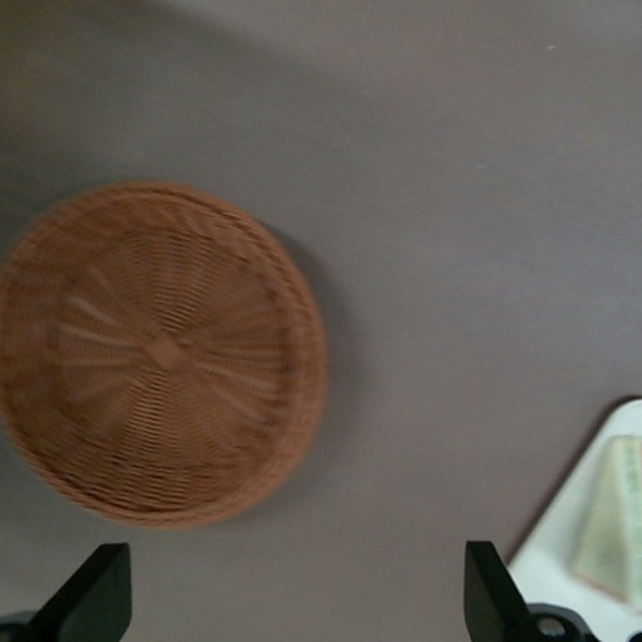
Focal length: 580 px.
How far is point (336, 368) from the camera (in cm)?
52.6
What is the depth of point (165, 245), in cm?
50.9
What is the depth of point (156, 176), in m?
0.512
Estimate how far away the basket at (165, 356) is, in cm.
48.8
